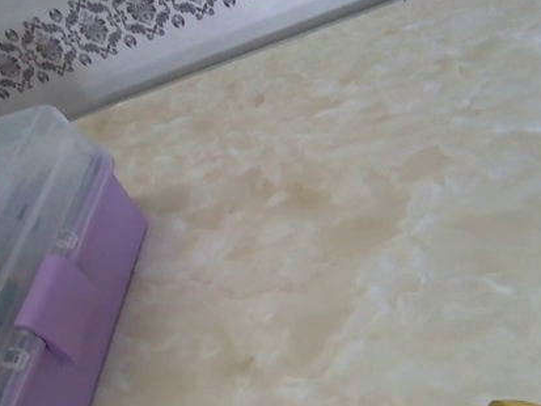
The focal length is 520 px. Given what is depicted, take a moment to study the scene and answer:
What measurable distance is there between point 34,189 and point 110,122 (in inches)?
10.10

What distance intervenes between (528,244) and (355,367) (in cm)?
11.7

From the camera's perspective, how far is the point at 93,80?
59.6 cm

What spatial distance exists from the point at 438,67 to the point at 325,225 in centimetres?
16.8

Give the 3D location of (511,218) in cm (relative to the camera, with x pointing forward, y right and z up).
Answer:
(30.8, 13.8, -0.9)

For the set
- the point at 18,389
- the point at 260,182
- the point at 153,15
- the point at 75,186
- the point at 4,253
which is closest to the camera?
the point at 18,389

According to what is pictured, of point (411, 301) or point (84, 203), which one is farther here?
point (84, 203)

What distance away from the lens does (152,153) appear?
18.91 inches

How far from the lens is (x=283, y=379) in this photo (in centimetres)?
28.6

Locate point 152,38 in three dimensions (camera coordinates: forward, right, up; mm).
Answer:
(564, -129, 179)

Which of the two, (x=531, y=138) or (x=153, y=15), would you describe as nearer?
(x=531, y=138)

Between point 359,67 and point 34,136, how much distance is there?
27.5cm

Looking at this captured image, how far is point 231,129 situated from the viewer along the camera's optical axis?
46.2 centimetres

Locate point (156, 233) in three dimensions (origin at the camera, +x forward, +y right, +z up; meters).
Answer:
(0.403, -0.091, -0.025)

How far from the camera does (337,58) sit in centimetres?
47.9

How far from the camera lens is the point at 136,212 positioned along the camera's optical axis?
0.397 metres

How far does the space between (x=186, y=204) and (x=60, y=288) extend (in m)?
0.146

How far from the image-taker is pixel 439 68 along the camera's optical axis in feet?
1.375

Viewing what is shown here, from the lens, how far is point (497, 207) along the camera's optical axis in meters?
0.317

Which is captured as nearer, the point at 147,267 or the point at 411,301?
the point at 411,301

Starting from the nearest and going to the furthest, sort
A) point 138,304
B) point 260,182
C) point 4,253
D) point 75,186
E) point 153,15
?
point 4,253 < point 75,186 < point 138,304 < point 260,182 < point 153,15

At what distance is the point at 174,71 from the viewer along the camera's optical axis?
58.7 centimetres

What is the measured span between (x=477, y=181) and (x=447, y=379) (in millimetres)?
132
